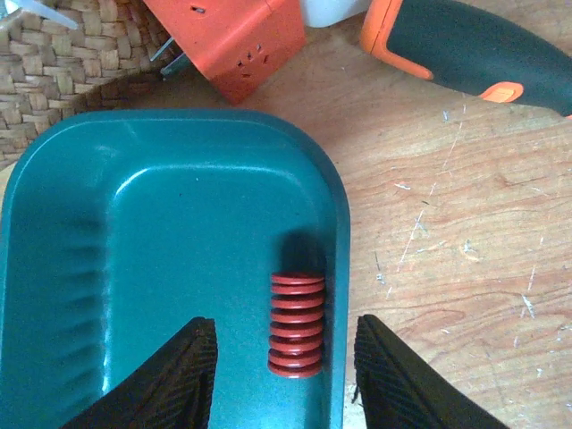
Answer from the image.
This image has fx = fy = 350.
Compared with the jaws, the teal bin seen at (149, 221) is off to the left.
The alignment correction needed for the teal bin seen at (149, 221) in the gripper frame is 88 mm to the left and 31 mm down.
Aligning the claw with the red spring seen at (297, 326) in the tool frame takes 5 mm to the right and 63 mm down.
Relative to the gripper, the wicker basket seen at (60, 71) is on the left.
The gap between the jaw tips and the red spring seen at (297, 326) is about 90 mm.
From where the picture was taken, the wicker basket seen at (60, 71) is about 167 mm away.
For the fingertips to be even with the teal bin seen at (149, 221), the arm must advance 121 mm.
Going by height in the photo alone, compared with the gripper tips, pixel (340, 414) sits lower.
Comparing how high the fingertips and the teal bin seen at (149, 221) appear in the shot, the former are lower.
